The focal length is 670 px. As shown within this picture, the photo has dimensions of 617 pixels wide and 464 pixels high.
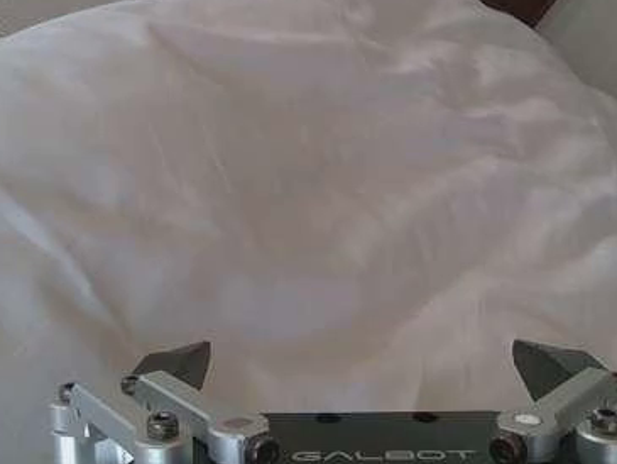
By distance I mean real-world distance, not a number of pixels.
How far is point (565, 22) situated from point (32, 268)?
3462mm

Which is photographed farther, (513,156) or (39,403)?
(513,156)

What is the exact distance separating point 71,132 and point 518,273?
1.075 feet

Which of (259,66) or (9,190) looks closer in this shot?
(9,190)

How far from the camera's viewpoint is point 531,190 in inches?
24.04

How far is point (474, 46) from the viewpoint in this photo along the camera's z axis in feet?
3.210

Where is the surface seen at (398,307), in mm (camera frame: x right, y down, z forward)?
(47, 39, 352)

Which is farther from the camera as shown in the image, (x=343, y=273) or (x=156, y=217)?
(x=343, y=273)

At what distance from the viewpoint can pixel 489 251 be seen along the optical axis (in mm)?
470

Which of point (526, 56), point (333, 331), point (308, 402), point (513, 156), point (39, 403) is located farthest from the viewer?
point (526, 56)

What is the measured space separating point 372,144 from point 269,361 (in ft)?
0.807

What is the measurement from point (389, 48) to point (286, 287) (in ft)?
1.441

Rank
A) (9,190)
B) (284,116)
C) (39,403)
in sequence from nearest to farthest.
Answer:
(39,403) < (9,190) < (284,116)

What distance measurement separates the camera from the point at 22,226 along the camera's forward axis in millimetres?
205

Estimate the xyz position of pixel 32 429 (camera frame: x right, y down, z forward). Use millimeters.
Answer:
(-72, 51, 178)

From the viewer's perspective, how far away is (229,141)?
32.2cm

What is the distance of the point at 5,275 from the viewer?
192mm

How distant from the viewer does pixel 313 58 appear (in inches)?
19.04

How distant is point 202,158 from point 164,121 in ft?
0.074

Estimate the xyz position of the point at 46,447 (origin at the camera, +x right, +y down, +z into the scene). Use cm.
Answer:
(-6.9, 5.7, 18.0)

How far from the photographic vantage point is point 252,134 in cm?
35.0

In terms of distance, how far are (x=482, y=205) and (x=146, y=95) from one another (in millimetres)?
314

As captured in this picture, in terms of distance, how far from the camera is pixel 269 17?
1.609 feet
